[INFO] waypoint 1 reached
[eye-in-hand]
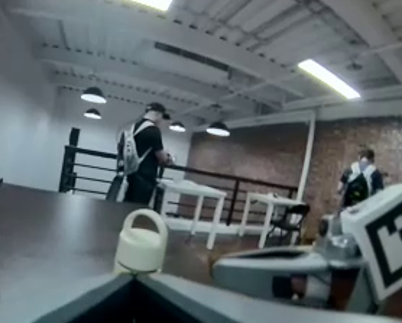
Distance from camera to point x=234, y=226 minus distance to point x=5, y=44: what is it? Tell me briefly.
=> Approximately 1.70 meters.
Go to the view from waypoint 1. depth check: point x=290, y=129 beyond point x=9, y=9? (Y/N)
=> Y
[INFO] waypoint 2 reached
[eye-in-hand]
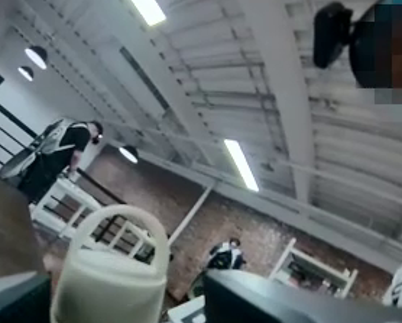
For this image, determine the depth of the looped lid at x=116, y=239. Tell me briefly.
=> 3.22 meters or so.
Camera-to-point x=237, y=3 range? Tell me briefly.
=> I'd say 1.78 meters.
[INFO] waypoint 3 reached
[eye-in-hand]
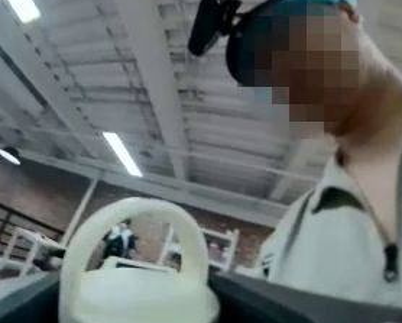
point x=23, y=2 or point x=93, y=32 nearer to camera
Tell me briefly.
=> The closer one is point x=23, y=2.
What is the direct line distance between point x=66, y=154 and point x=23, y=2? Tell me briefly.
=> It's about 4.04 meters.
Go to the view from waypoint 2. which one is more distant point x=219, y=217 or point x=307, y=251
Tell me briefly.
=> Point x=219, y=217 sits farther back.
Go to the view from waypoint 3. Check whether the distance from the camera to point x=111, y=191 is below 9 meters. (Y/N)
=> Y
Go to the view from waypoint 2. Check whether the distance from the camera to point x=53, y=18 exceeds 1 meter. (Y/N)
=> Y
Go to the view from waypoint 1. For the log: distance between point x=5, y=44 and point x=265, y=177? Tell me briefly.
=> Looks like 5.49 meters.
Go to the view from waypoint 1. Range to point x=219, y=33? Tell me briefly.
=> Depth: 3.01 meters.
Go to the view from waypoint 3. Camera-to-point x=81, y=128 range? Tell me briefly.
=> I'd say 3.38 meters.
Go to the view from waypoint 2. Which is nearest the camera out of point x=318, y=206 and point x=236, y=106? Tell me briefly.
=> It's point x=236, y=106.
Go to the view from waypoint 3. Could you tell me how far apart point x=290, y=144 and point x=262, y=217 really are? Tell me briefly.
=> approx 1.58 meters
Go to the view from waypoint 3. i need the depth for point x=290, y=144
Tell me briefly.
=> Roughly 2.88 meters.
